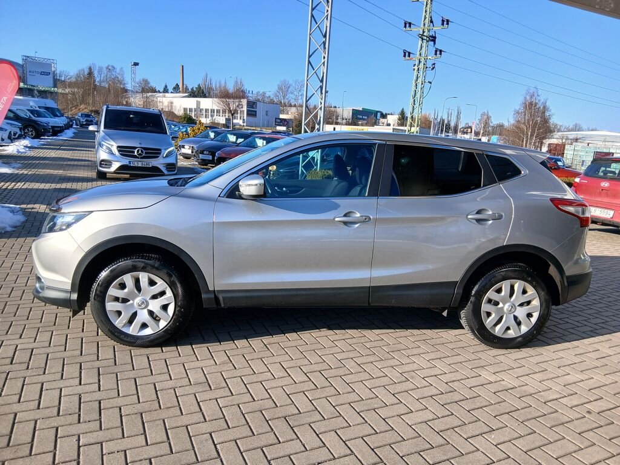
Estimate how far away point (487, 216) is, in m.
3.234
